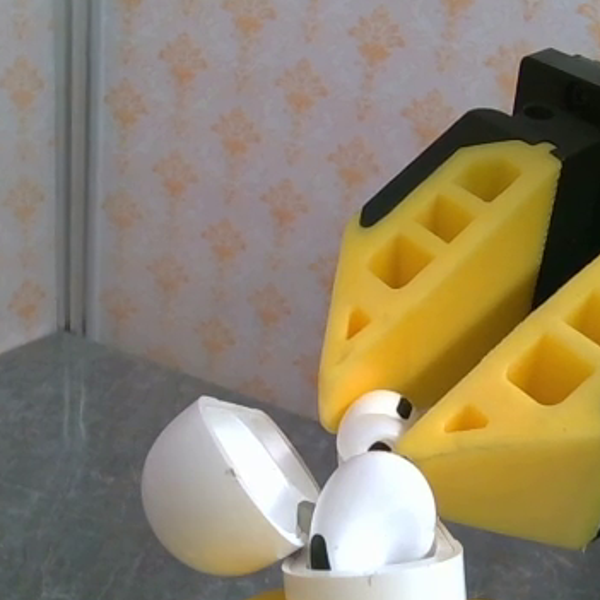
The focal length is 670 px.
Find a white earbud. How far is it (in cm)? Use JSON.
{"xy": [373, 522], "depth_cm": 7.6}
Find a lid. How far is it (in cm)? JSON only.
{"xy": [228, 481], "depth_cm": 7.0}
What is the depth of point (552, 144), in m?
0.129
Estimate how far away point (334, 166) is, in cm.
72.0
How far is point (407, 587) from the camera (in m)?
0.069
